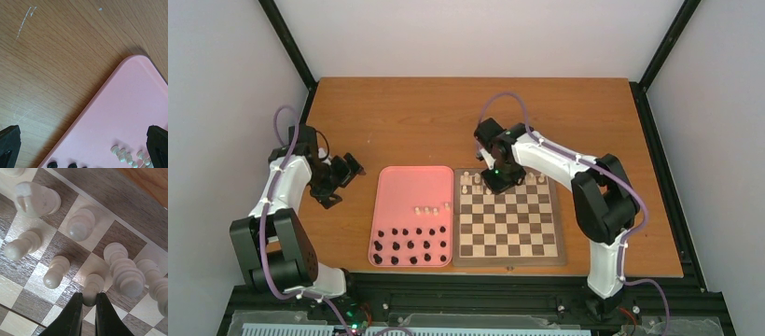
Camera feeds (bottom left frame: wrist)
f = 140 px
how far away is the spot at 58,275 from the camera in this shot
(in millimetres) No need to be exact. Leave out the unit.
89
From this vantage point, how far off is the cream-white pawn at 93,287 in millimetres? No need to be exact. Leave out the unit.
95
Could you estimate how far the spot at 148,268 is from the camera in millimetres? No need to be exact. Leave out the unit.
95
Estimate how far from the lens the spot at 107,173 is. (in millimetres) No need to be exact. Leave out the unit.
88
Depth reading at the spot at 132,312 in millimetres? No need to be exact. Leave out the unit.
123
